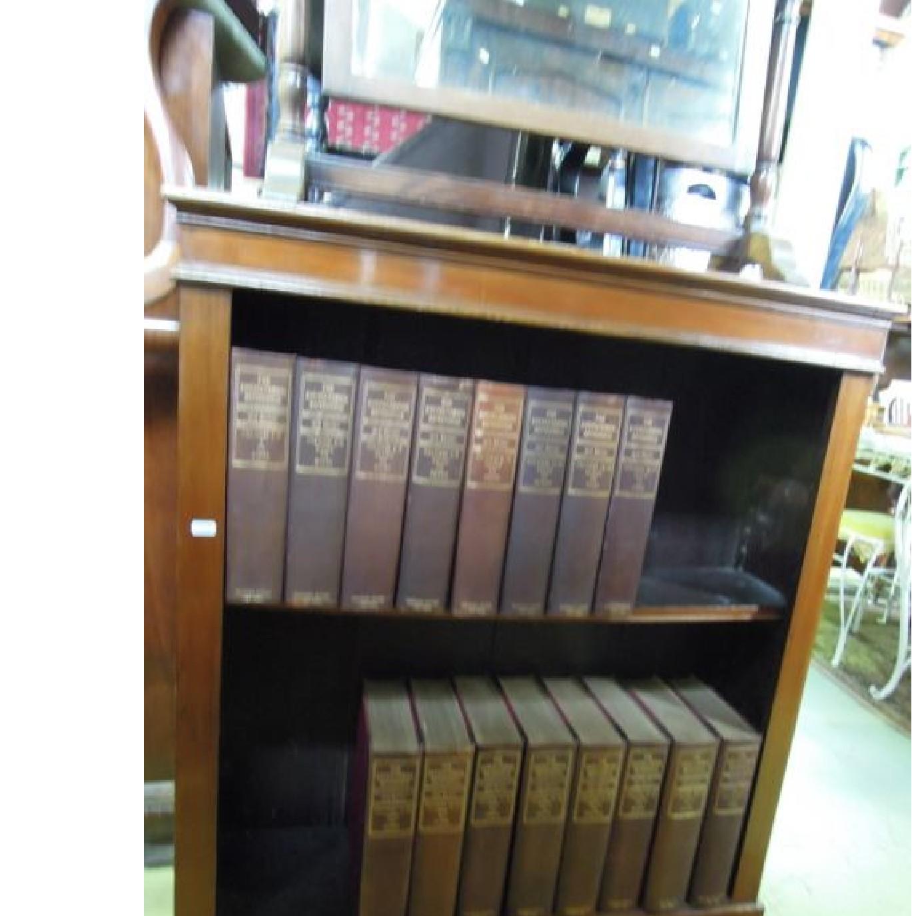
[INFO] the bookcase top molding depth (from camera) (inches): 30.2
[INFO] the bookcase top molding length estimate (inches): 28.1
